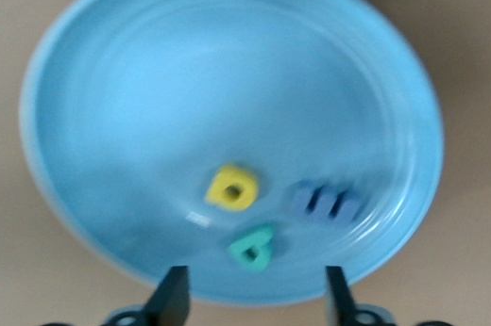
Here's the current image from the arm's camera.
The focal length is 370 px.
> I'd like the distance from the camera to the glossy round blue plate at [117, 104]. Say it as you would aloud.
eighteen centimetres
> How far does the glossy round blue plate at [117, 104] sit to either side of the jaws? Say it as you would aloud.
left seven centimetres
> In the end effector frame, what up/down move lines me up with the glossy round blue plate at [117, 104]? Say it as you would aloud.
up eight centimetres
